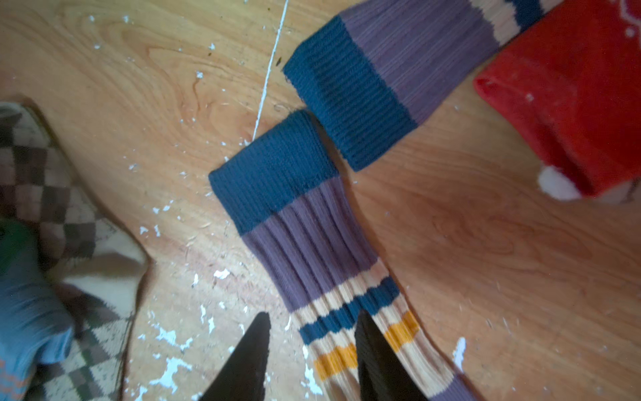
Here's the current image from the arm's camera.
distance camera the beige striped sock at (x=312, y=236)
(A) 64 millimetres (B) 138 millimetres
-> (B)
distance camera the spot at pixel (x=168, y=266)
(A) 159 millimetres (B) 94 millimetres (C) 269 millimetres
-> (A)
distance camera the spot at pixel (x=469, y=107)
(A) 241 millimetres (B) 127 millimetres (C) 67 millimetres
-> (B)
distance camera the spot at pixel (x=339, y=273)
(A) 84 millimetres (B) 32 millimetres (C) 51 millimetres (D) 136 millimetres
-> (D)
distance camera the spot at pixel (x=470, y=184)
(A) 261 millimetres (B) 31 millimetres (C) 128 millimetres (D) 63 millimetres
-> (C)
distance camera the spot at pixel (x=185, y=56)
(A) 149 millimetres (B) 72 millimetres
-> (A)
